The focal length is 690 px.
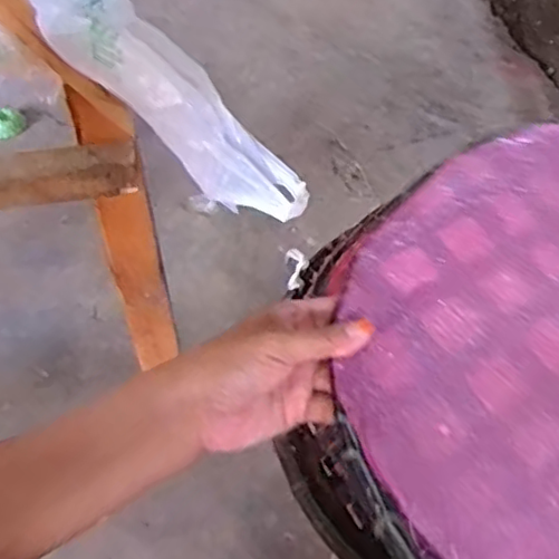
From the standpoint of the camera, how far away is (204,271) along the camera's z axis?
1039 millimetres

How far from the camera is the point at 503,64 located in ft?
4.699

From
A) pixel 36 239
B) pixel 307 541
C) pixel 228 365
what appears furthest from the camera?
pixel 36 239

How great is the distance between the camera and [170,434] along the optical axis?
397 mm

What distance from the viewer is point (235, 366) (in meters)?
0.400

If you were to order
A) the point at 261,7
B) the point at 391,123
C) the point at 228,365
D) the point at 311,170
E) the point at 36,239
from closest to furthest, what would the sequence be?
1. the point at 228,365
2. the point at 36,239
3. the point at 311,170
4. the point at 391,123
5. the point at 261,7

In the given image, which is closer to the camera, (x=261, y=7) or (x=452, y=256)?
(x=452, y=256)

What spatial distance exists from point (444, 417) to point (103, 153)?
279 millimetres

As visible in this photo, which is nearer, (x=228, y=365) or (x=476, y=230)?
(x=228, y=365)

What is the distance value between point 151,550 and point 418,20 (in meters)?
1.206

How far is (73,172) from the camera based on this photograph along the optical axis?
1.542 ft

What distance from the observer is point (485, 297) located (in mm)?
434

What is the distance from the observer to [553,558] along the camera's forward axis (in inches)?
14.14

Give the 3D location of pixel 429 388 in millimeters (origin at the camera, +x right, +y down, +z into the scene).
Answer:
(87, 61, 408)

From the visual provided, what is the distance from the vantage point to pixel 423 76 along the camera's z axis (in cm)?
134.7

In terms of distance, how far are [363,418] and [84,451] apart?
0.492ft

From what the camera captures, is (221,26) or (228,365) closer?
(228,365)

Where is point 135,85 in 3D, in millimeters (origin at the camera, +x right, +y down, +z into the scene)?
(-78, -107, 369)

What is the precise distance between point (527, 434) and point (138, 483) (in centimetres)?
21.4

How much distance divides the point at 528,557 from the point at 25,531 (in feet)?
0.839

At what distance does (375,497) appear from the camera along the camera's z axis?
377 mm

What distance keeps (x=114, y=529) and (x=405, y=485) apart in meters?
0.485

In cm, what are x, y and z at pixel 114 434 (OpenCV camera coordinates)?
(-8.6, 7.9, 38.6)
